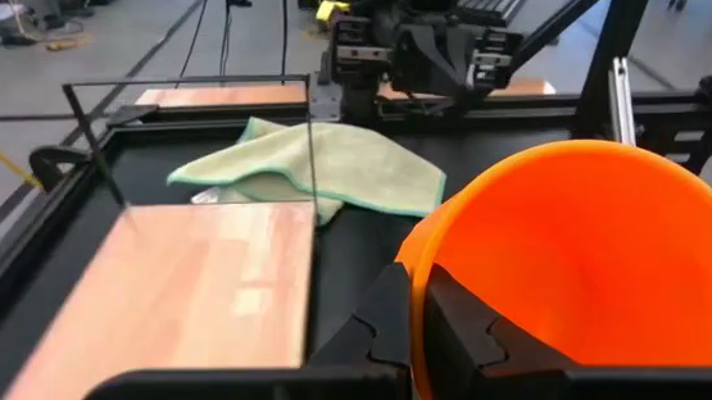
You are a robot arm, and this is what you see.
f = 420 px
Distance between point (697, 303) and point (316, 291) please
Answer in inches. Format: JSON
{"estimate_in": 12.6}
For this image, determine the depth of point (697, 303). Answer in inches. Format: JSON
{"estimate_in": 4.3}
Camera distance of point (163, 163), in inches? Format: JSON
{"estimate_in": 22.3}
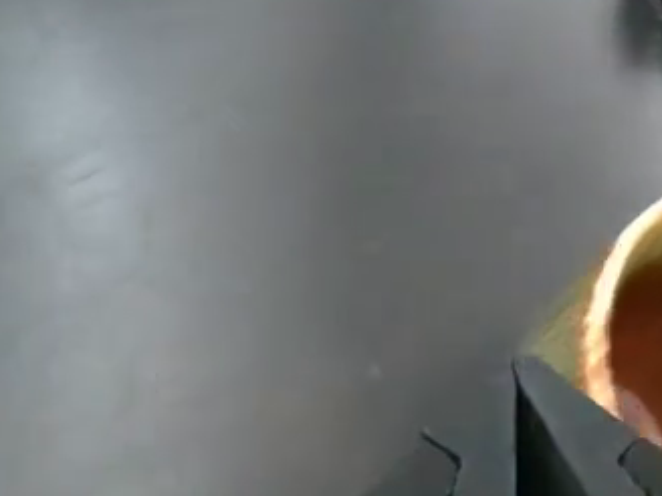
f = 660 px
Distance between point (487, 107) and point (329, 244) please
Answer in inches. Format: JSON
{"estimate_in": 3.9}
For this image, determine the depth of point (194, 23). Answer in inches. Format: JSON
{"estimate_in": 11.3}
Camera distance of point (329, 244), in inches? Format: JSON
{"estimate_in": 9.7}
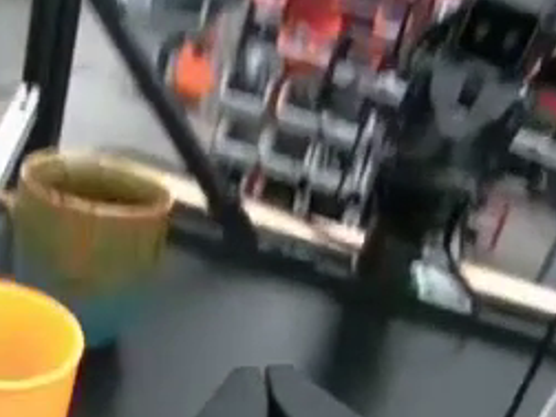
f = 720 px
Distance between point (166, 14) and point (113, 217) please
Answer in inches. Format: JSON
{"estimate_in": 201.6}
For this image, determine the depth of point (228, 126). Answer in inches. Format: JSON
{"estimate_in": 90.7}
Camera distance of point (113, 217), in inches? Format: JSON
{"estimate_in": 16.7}
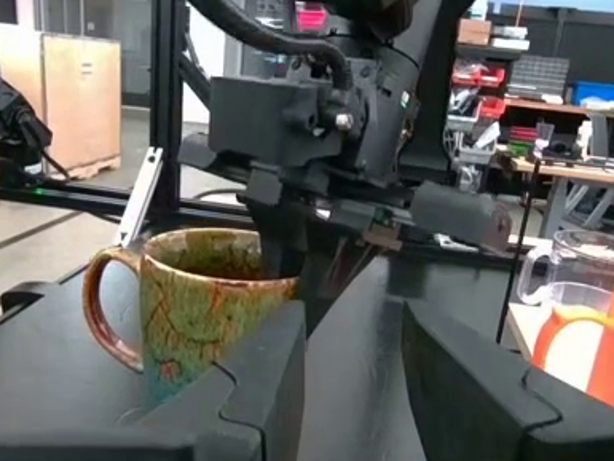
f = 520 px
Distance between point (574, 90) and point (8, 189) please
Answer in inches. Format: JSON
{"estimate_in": 146.8}
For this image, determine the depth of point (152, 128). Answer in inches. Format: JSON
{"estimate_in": 27.7}
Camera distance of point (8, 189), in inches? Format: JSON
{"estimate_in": 30.8}
